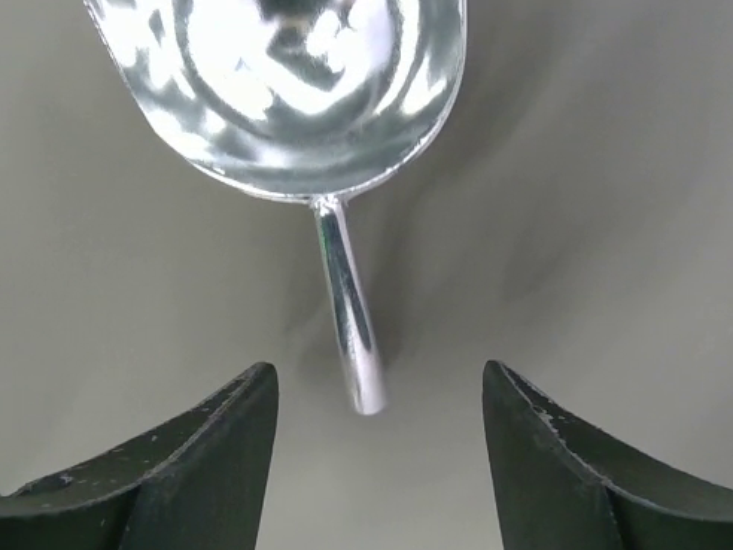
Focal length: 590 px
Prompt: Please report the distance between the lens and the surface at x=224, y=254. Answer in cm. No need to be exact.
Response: around 15 cm

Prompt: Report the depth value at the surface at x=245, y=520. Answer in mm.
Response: around 117 mm

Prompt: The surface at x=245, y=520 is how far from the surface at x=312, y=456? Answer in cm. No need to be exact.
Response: around 6 cm

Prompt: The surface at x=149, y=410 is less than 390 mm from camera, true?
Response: yes

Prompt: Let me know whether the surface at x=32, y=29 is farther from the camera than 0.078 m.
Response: yes

